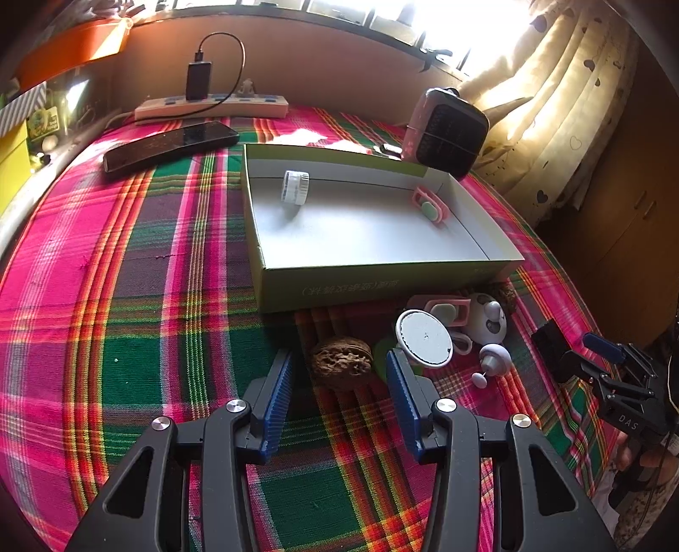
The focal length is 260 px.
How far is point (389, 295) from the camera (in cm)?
16.5
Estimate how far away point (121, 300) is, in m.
0.113
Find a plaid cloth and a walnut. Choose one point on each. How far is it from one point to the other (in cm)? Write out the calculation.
Plaid cloth: at (130, 317), depth ≈ 11.1 cm
Walnut: at (340, 361), depth ≈ 11.3 cm
Difference in the image plane ≈ 11.7 cm
Depth difference = 11.3 − 11.1 = 0.2 cm
Total distance = √(difference in the image plane² + depth difference²) = √(11.7² + 0.2²) = 11.7 cm
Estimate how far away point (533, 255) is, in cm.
32.3
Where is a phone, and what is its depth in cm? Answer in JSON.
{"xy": [135, 156], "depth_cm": 18.0}
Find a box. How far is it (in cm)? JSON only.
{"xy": [357, 242], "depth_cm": 19.7}
